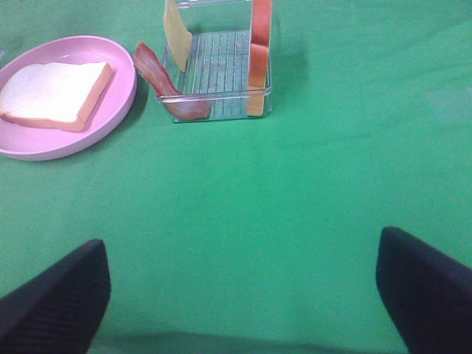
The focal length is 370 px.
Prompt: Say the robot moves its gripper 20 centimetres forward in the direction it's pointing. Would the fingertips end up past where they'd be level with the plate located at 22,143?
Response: no

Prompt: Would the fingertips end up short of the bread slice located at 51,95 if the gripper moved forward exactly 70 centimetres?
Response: no

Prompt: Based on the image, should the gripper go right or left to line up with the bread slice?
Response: left

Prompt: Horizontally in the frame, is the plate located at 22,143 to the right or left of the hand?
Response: left

